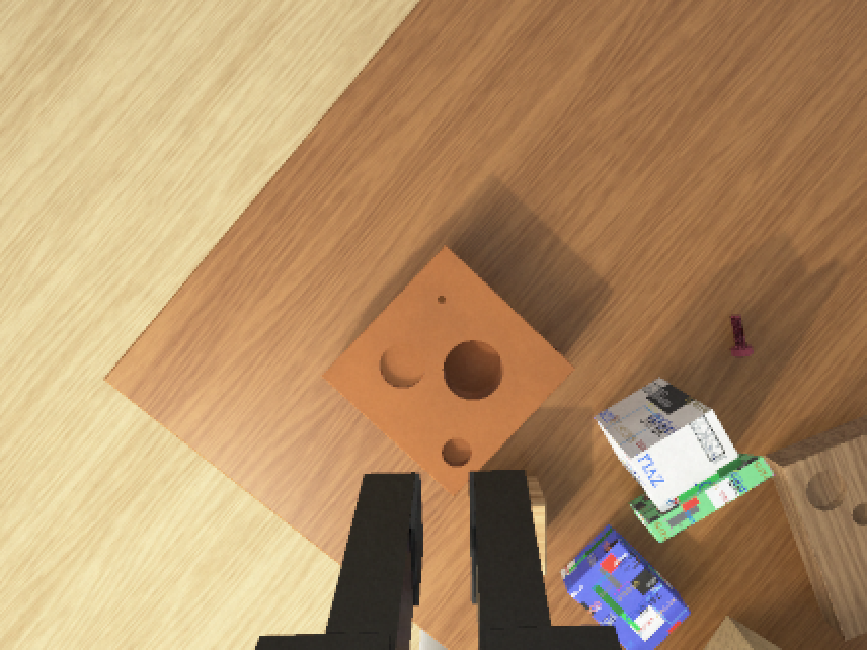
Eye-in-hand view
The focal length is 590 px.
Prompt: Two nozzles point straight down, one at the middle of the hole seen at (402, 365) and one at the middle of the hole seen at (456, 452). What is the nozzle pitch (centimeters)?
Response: 7.0 centimeters.

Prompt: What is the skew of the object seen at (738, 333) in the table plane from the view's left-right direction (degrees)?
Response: 78 degrees.

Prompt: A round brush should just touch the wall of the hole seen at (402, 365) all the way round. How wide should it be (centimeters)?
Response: 3.1 centimeters.

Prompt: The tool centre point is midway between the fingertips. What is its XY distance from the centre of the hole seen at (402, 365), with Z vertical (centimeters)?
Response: 3.4 centimeters.

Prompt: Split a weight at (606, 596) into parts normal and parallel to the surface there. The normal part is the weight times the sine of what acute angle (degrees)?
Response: 90 degrees.

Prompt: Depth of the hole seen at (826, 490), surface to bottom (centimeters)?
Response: 0.7 centimeters.

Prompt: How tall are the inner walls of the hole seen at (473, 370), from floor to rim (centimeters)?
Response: 2.4 centimeters.

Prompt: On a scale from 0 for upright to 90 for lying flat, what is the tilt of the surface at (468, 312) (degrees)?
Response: 90 degrees.

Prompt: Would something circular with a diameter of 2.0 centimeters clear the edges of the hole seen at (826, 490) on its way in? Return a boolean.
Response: True

